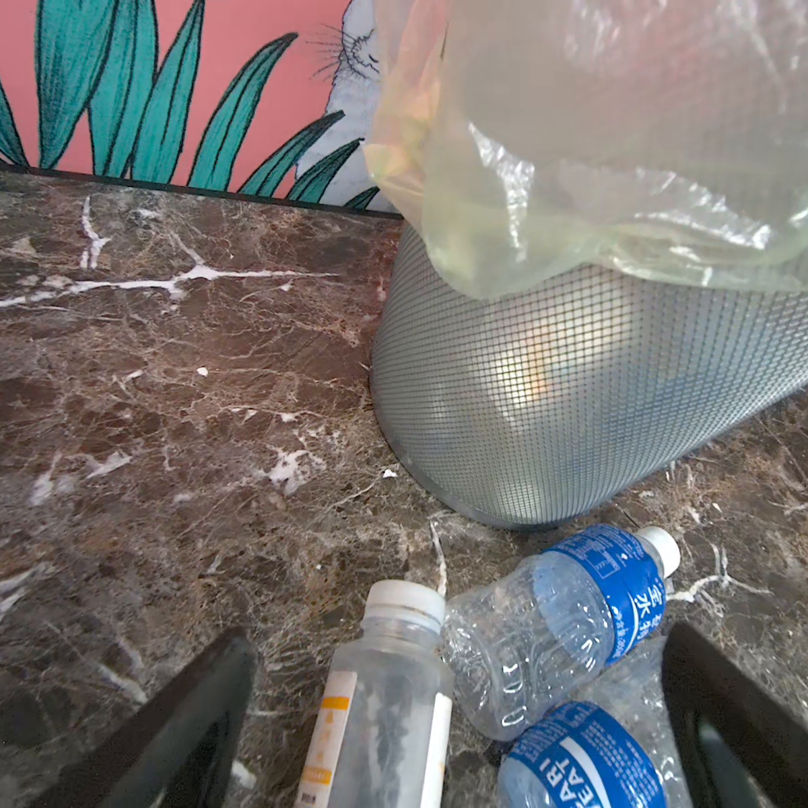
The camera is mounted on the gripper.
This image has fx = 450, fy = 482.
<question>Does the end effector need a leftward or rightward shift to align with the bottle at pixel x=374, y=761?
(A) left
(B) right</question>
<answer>A</answer>
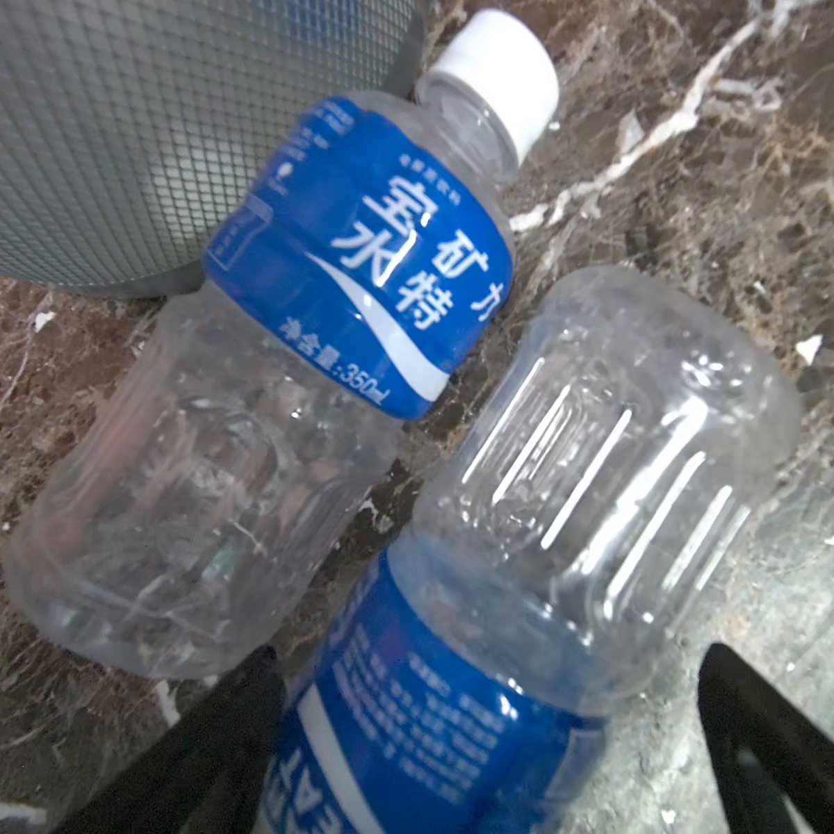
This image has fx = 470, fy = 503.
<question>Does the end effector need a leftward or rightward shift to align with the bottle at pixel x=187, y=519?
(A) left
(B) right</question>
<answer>A</answer>
